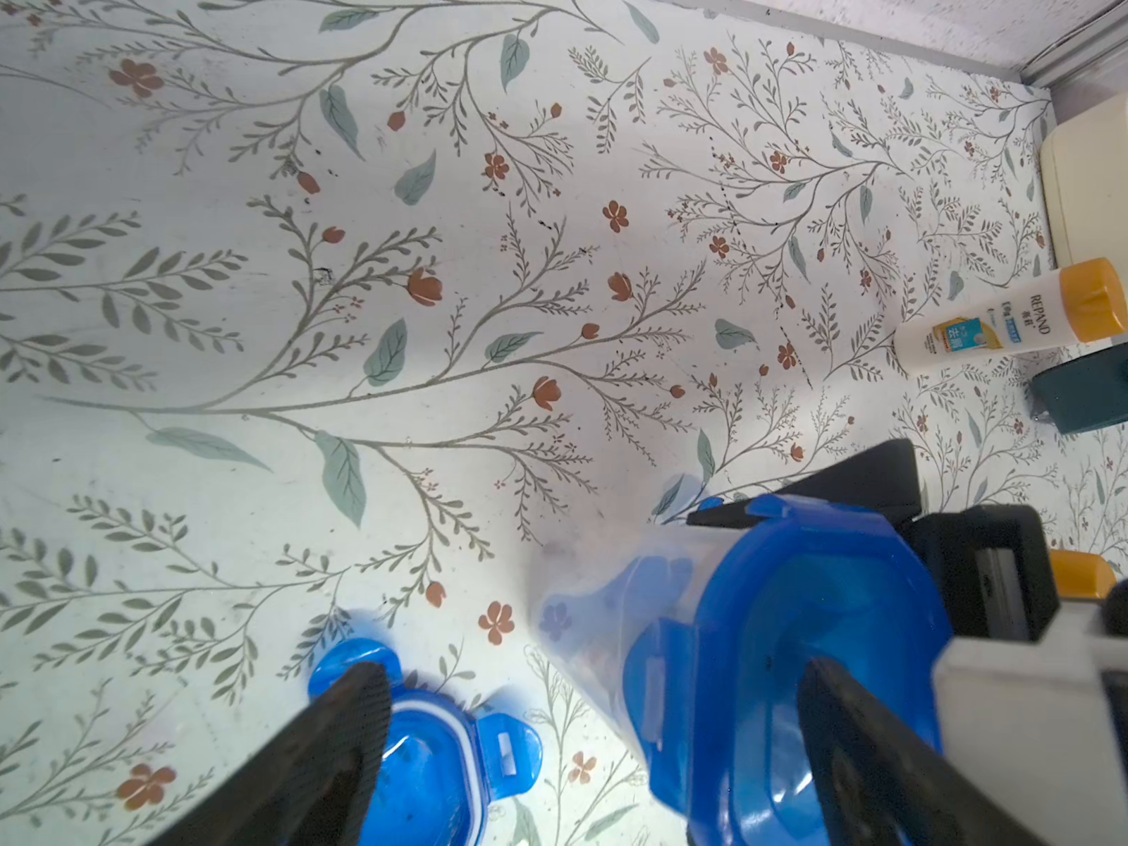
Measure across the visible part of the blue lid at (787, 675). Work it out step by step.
True size ≈ 8.7 cm
Opposite edges: (653, 792), (919, 560)
Size in the image = √((919 − 653)² + (792 − 560)²) = 353 px
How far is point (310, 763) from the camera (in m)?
0.070
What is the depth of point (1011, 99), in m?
0.487
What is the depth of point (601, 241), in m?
0.260
